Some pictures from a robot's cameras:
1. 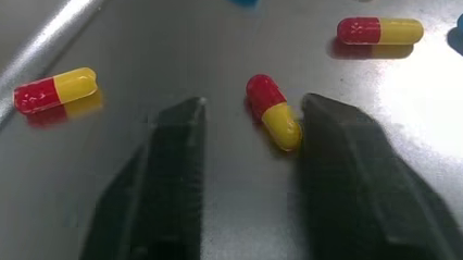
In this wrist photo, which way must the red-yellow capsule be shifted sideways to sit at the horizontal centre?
Right
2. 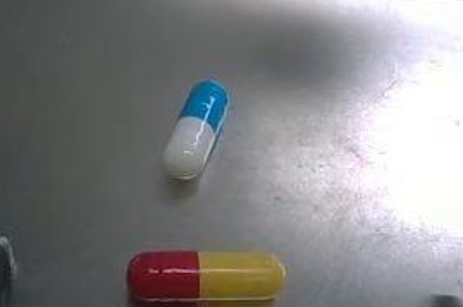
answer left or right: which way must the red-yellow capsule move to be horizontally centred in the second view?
Right
